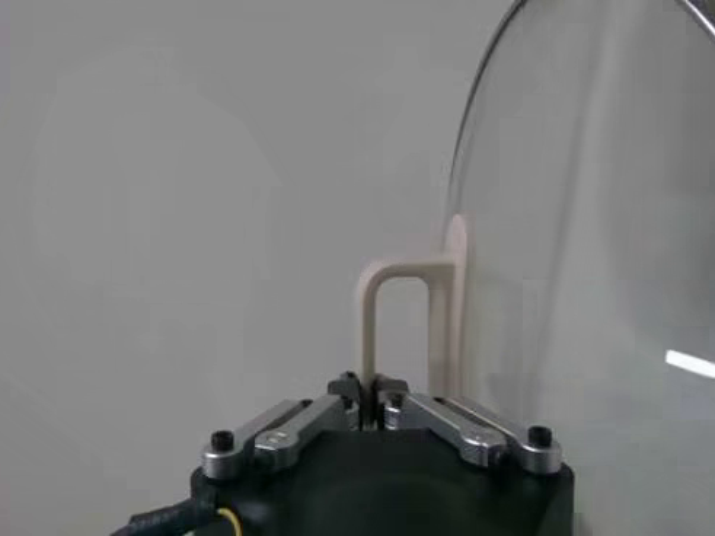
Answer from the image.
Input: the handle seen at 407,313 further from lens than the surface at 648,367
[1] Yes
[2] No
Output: 1
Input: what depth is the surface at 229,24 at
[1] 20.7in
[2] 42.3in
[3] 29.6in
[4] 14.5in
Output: 1
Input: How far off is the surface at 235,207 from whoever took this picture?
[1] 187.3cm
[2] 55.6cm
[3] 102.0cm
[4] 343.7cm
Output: 2
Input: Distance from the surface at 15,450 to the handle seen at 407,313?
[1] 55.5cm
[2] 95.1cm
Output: 1
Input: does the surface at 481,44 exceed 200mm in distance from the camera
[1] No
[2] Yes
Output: 2
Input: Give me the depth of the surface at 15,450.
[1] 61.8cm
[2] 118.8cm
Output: 1
